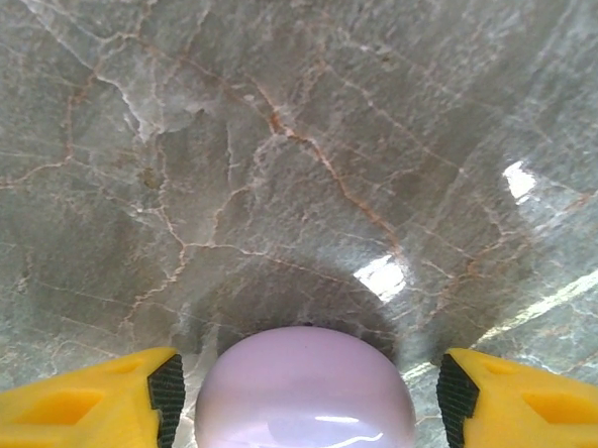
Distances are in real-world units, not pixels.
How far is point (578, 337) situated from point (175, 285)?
0.301 ft

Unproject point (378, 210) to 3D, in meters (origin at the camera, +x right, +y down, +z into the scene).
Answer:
(0.015, -0.003, 0.075)

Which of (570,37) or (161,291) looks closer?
(570,37)

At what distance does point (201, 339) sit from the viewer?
95mm

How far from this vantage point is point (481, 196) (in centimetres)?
7.2

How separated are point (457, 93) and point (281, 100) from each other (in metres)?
0.029

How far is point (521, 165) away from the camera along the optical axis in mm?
69

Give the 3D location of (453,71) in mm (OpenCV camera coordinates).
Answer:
(25, -25, 62)

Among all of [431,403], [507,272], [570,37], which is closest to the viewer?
[570,37]

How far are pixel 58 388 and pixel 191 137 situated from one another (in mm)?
51

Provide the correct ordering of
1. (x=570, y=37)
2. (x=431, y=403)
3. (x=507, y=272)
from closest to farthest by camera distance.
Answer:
1. (x=570, y=37)
2. (x=507, y=272)
3. (x=431, y=403)

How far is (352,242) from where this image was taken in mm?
79

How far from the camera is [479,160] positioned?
0.069m

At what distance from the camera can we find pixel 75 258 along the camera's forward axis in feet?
0.280

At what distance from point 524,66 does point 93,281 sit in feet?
0.307

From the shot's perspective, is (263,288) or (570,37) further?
(263,288)

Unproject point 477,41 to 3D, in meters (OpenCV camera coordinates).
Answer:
(0.028, -0.028, 0.060)

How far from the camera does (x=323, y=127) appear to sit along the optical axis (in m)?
0.068

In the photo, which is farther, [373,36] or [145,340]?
[145,340]

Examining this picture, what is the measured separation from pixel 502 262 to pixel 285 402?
0.052 m

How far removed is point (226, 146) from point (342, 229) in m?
0.027

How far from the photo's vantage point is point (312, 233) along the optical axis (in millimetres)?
79

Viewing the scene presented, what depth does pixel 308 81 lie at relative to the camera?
0.064 m
